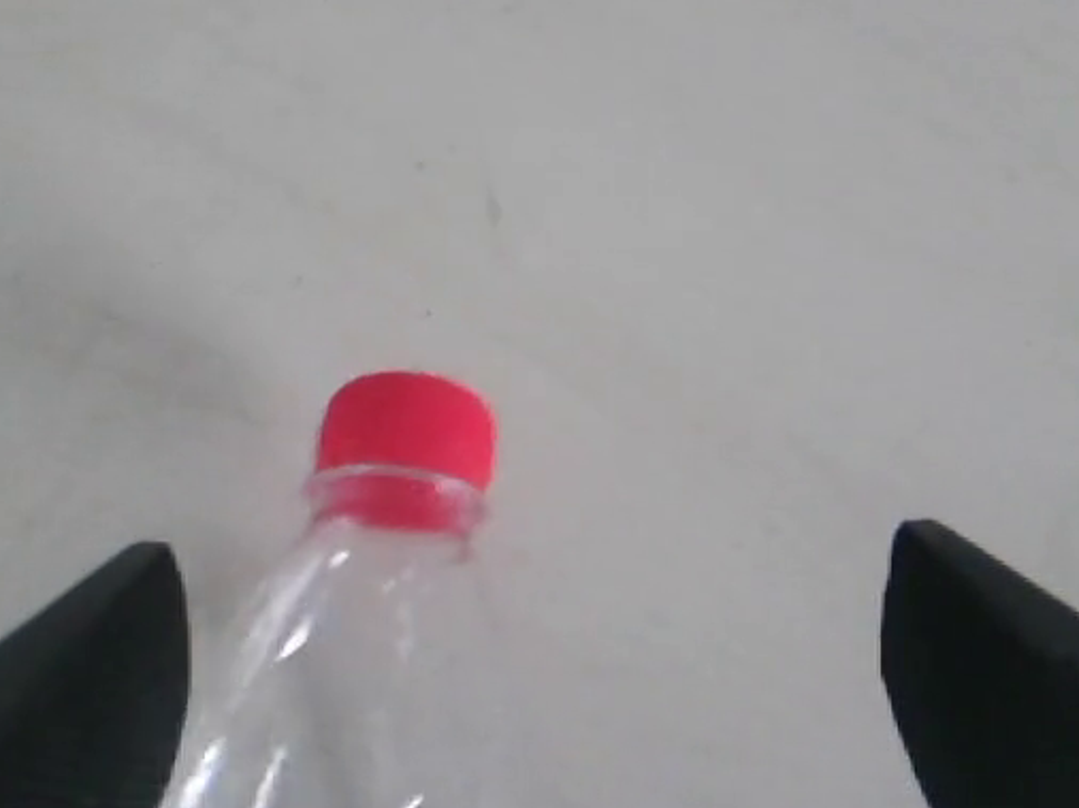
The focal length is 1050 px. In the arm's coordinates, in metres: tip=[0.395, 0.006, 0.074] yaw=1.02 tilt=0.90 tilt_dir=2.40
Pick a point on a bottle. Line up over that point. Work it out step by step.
Bottle: pixel (344, 710)
Where the gripper would land: (406, 730)
Offset right in the image ≈ -0.012 m
Offset up in the image ≈ 0.003 m
Image right, in the arm's axes = (cos(yaw), sin(yaw)) = (cos(1.02), sin(1.02)) = (0.523, 0.852)
Image up, in the arm's axes = (-sin(yaw), cos(yaw)) = (-0.852, 0.523)
Move = offset right × image right + offset up × image up = -0.012 × (0.523, 0.852) + 0.003 × (-0.852, 0.523) = (-0.009, -0.009) m
Target = tip + move = (0.395, 0.006) + (-0.009, -0.009) = (0.386, -0.003) m
Length of the move = √((-0.009)² + (-0.009)²) = 0.013 m
Already lined up (within 0.02 m)? 0.013 < 0.02, so yes
